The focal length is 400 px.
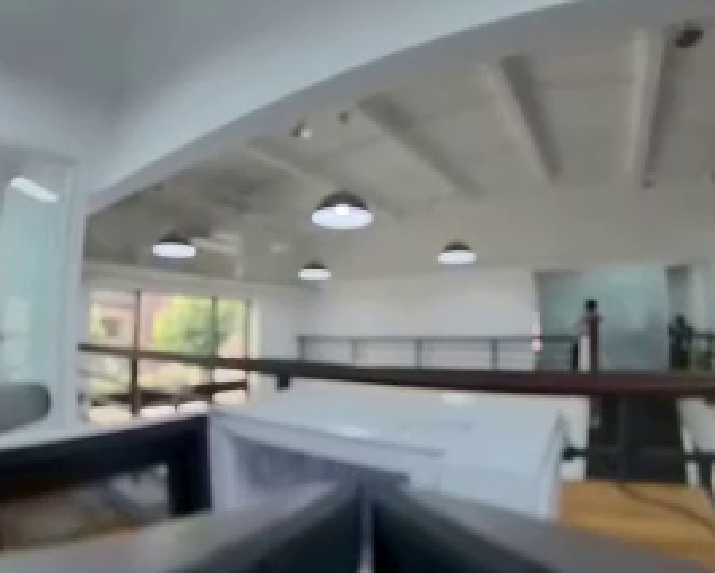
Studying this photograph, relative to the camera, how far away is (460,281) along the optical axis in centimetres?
543.1

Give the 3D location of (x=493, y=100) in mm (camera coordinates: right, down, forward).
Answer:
(1384, -1905, 3811)

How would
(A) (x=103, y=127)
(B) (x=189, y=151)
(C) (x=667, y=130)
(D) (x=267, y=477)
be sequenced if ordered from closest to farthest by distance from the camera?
(D) (x=267, y=477)
(B) (x=189, y=151)
(A) (x=103, y=127)
(C) (x=667, y=130)

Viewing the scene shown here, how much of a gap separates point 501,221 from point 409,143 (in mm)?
1794

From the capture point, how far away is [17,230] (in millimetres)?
2674

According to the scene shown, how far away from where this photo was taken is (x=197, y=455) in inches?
19.57

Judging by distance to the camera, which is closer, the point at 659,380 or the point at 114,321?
the point at 659,380

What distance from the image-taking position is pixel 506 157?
15.830ft

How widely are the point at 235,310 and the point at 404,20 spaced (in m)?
4.875

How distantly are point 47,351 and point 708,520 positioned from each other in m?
3.672

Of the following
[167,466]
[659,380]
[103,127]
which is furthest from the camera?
[103,127]

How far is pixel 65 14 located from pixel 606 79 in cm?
469.5

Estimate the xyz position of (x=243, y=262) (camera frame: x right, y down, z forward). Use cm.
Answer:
(-164.8, -35.2, 570.3)

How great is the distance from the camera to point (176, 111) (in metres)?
2.243

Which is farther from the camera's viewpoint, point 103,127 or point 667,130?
point 667,130

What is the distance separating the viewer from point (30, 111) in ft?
7.766

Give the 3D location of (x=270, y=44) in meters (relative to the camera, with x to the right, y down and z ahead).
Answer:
(-0.435, -1.201, 1.813)

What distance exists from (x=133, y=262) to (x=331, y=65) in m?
4.371

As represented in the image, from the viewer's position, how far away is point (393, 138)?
13.973 feet

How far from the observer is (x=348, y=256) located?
6.035 m

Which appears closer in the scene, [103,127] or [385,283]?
[103,127]

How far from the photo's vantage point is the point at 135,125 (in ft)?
8.387

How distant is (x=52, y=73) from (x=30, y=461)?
343.1cm
